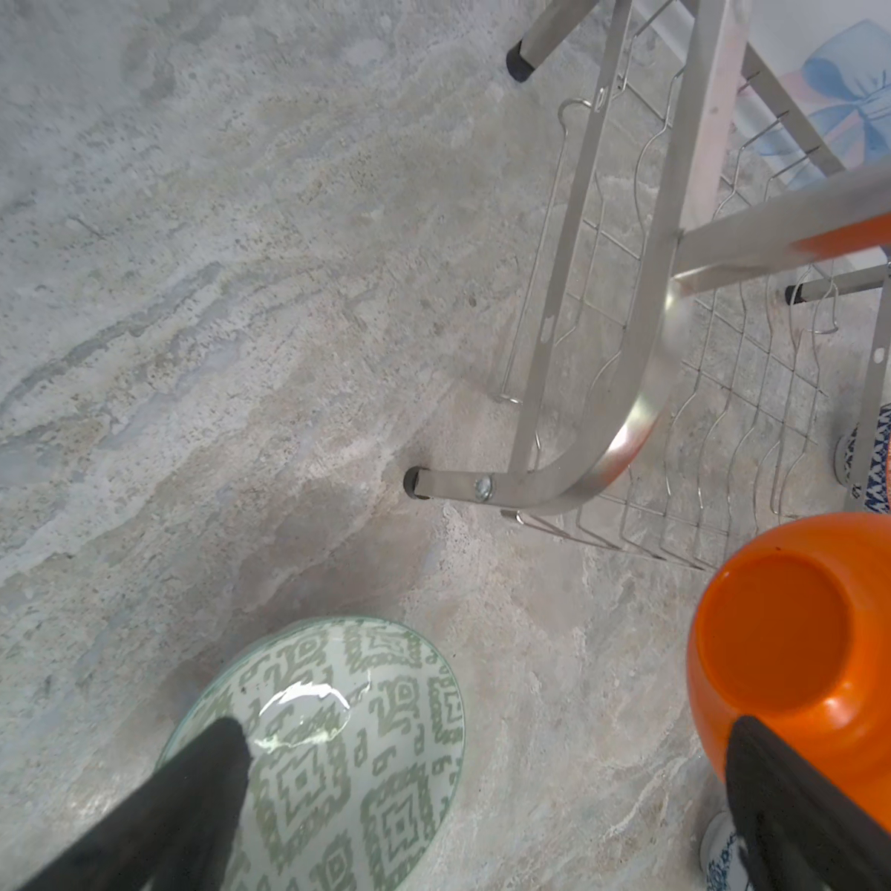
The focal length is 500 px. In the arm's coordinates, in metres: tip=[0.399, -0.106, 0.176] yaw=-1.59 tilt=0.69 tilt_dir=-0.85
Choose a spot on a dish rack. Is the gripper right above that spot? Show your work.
Dish rack: at (659, 382)
Going straight down, the gripper lands at: (297, 566)
Error right in the image ≈ 0.067 m
Error up in the image ≈ 0.069 m
Image right, in the arm's axes = (cos(yaw), sin(yaw)) = (cos(-1.59), sin(-1.59)) = (-0.019, -1.000)
Image up, in the arm's axes = (-sin(yaw), cos(yaw)) = (1.000, -0.019)
Move = error right · image right + error up · image up = 0.067 · (-0.019, -1.000) + 0.069 · (1.000, -0.019) = (0.068, -0.068) m
Target = tip + move = (0.399, -0.106) + (0.068, -0.068) = (0.467, -0.174) m
Distance to move = √(0.068² + (-0.068)²) = 0.096 m
Lined up (within 0.02 m)? 0.096 ≥ 0.02, so no
